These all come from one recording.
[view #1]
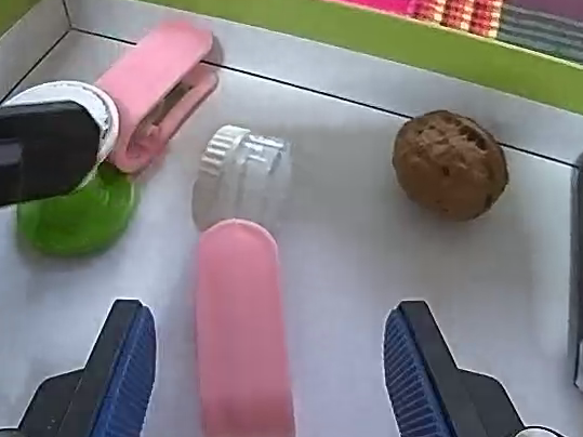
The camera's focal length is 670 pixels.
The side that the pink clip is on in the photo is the left.
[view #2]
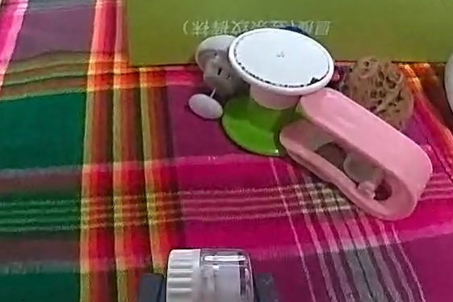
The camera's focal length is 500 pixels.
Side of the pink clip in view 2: right.
